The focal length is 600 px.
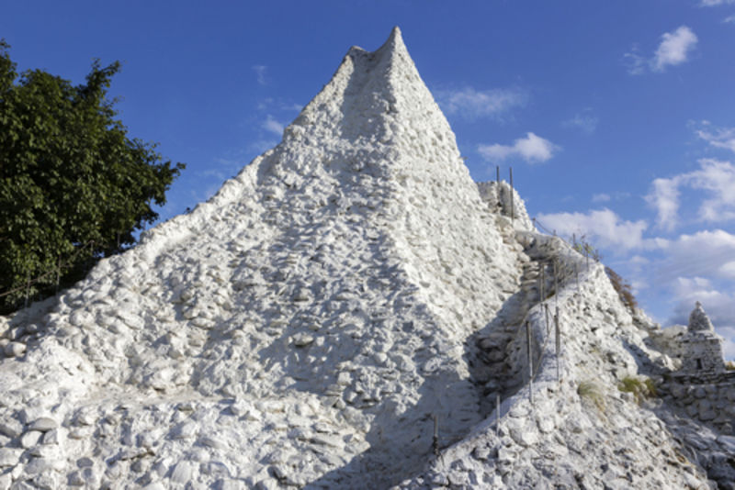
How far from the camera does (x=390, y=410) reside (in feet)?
34.0

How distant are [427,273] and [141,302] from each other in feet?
20.5

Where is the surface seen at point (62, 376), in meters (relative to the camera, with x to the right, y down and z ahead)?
(-5.40, 2.34, 10.61)

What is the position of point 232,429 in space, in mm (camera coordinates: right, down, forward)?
(-2180, 2998, 9688)

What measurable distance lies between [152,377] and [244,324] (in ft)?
6.63

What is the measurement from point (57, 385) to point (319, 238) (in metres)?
6.15

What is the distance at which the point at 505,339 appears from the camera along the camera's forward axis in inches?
500

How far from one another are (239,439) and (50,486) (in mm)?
2788

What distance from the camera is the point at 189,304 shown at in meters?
12.6

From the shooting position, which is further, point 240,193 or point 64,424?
point 240,193

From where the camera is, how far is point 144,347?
11.7 meters

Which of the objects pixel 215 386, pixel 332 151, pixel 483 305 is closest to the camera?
pixel 215 386

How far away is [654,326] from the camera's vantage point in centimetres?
1678

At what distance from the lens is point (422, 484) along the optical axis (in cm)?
808

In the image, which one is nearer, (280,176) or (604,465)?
(604,465)

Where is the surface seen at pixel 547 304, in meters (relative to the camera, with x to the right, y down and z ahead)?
(3.88, 1.28, 12.91)

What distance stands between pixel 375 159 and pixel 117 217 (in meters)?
7.21

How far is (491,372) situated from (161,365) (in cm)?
632

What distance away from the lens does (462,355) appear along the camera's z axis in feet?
37.8

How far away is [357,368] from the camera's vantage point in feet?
36.1

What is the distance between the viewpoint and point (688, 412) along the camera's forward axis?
41.0 ft

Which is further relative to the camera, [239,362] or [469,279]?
[469,279]

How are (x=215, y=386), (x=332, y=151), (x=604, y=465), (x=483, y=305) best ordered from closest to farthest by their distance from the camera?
(x=604, y=465), (x=215, y=386), (x=483, y=305), (x=332, y=151)
